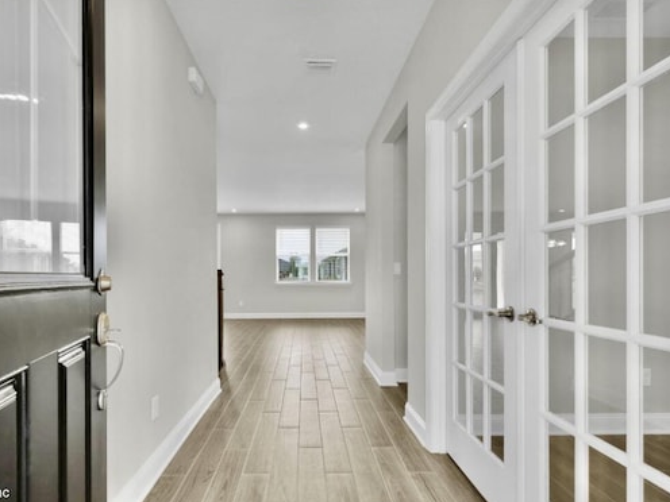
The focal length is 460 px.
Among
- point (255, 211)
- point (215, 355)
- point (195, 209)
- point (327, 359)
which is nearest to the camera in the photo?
point (195, 209)

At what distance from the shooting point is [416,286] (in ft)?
9.86

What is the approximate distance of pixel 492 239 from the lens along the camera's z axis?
2.05m

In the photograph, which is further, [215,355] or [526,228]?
[215,355]

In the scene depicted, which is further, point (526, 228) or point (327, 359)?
point (327, 359)

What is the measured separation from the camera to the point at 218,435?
285cm

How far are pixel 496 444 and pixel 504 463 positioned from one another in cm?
11

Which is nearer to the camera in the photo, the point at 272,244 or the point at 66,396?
the point at 66,396

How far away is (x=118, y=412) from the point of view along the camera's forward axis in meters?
1.79

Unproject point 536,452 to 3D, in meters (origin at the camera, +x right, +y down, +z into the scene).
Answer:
(0.70, 0.71, 1.65)

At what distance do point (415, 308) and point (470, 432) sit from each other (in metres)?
0.95

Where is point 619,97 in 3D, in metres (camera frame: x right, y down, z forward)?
(0.75, -0.41, 1.27)

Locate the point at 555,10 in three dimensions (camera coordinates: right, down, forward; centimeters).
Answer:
(72, -79, 156)

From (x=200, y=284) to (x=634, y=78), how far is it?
289 centimetres

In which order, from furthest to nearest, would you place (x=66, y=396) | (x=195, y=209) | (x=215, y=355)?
(x=215, y=355) → (x=195, y=209) → (x=66, y=396)

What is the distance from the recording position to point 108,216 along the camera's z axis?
1739mm

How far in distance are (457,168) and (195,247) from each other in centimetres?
184

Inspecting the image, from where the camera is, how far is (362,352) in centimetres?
618

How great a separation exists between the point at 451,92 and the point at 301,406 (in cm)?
247

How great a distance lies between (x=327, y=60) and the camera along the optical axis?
316 cm

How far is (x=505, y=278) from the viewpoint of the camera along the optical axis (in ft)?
6.29

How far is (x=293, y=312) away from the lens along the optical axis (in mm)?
10812

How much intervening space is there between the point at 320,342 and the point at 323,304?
12.4 feet
